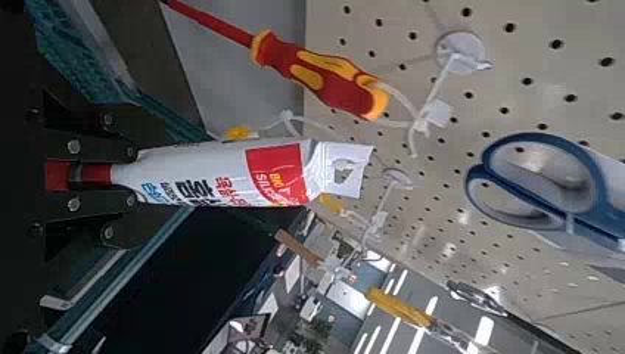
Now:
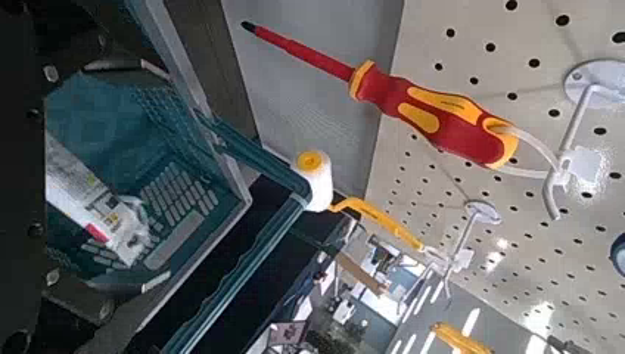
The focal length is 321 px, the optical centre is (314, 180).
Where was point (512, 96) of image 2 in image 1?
[402, 67]
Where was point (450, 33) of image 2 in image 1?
[346, 10]
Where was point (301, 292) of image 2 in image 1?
[261, 286]
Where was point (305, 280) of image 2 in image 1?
[265, 274]
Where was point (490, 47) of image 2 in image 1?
[378, 23]
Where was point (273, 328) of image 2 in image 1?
[233, 324]
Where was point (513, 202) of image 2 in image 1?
[420, 167]
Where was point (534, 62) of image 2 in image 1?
[413, 35]
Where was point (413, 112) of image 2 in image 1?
[303, 72]
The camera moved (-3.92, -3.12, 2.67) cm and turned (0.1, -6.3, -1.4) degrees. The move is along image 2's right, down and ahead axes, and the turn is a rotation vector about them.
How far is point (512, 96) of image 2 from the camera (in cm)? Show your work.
In image 1: (402, 67)
Lens distortion: small
Corrected for the turn = (402, 67) rotated by (-0.1, 6.3, 1.4) degrees = (444, 66)
Disparity in x = 444 − 512 = -68 px
Pixels from centre = 444 − 314 = 130 px
Depth = (focal length × move right − pixels from centre × move ahead) / disparity = (321 × (-3.92) − 130 × 2.67) / (-68) = (-1258.32 − 347.1) / (-68) = -1605.42 / (-68) = 23.6 cm
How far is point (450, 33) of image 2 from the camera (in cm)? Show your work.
In image 1: (346, 10)
Lens distortion: small
Corrected for the turn = (346, 10) rotated by (-0.1, 6.3, 1.4) degrees = (386, 9)
Disparity in x = 386 − 450 = -64 px
Pixels from centre = 386 − 314 = 72 px
Depth = (focal length × move right − pixels from centre × move ahead) / disparity = (321 × (-3.92) − 72 × 2.67) / (-64) = (-1258.32 − 192.24) / (-64) = -1450.56 / (-64) = 22.7 cm
